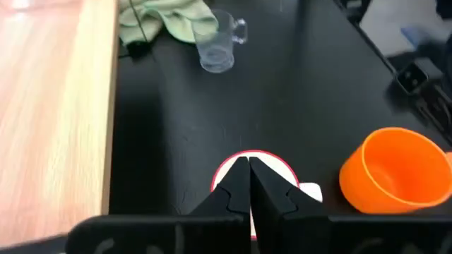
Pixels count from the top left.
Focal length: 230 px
- What horizontal-and-vertical displacement aligns the gripper with the orange mug at 396,173?
- 8.4 in right, then 4.0 in down
- Determine if the end effector, advanced 4 in along its pointing direction, would still be short of the orange mug at 396,173. Write 1 for yes and 0 for no.
- 1
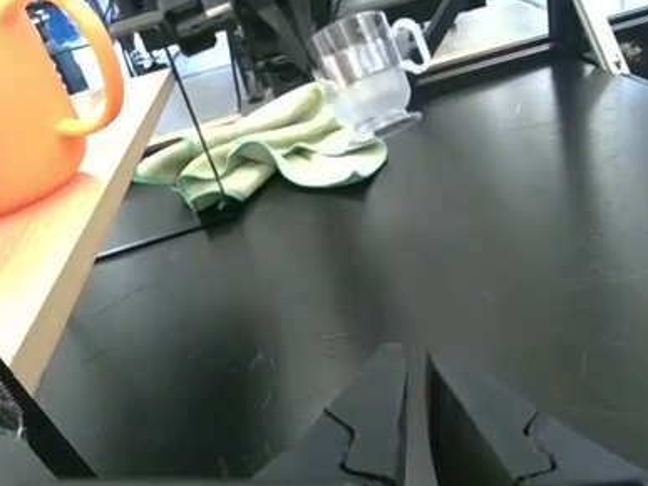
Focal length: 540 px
- What horizontal-and-vertical displacement aligns the gripper with the orange mug at 20,153?
- 6.1 in left, then 1.1 in up
- Determine if the end effector, advanced 3 in along its pointing direction, would still be short of the orange mug at 20,153. Write 1 for yes and 0 for no.
- 1
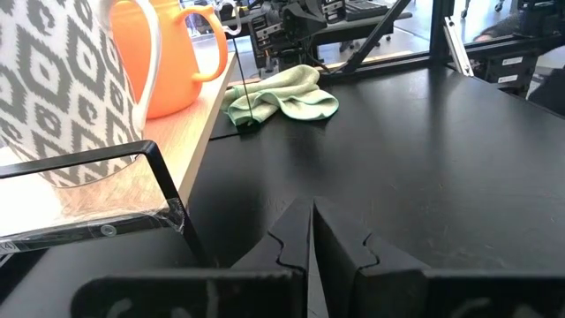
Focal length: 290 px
- What horizontal-and-vertical displacement aligns the gripper with the orange mug at 181,79?
- 3.8 in left, then 1.5 in up
- Determine if the end effector, advanced 2.5 in along its pointing direction, would still be short of the orange mug at 181,79. Write 1 for yes and 0 for no.
- 1
